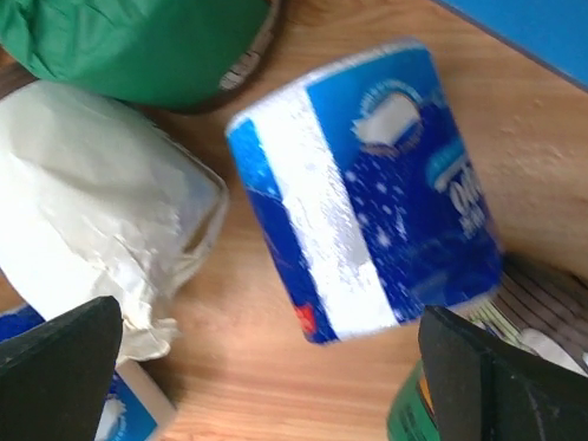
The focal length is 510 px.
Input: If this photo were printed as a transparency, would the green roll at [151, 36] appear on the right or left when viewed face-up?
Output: left
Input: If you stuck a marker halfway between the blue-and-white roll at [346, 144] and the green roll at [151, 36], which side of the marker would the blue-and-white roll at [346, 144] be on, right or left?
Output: right
